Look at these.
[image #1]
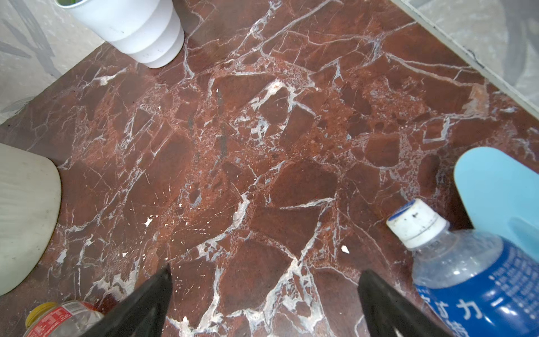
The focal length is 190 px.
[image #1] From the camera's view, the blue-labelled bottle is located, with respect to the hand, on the right.
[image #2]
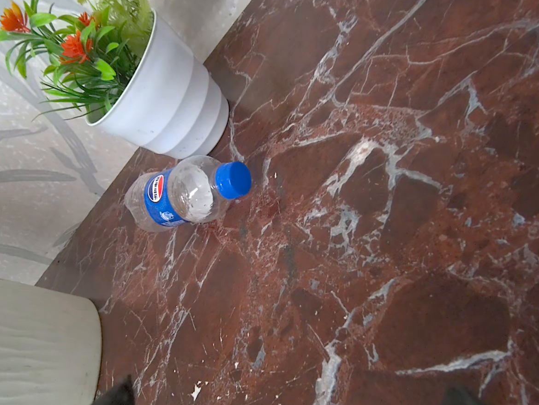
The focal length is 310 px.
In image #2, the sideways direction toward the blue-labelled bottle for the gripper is left.
